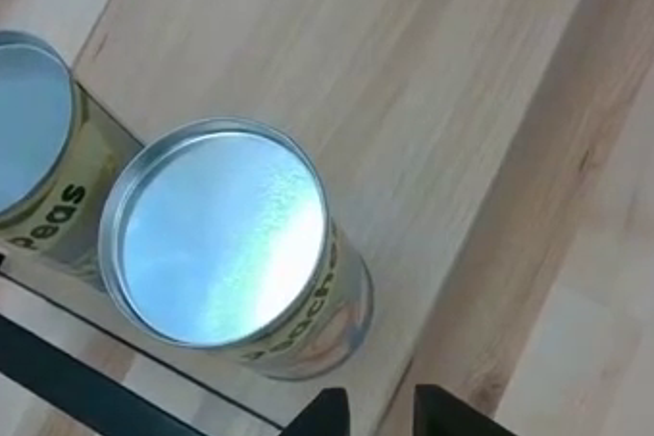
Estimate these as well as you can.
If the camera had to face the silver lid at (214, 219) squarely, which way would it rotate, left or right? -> left
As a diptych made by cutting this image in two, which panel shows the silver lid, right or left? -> left
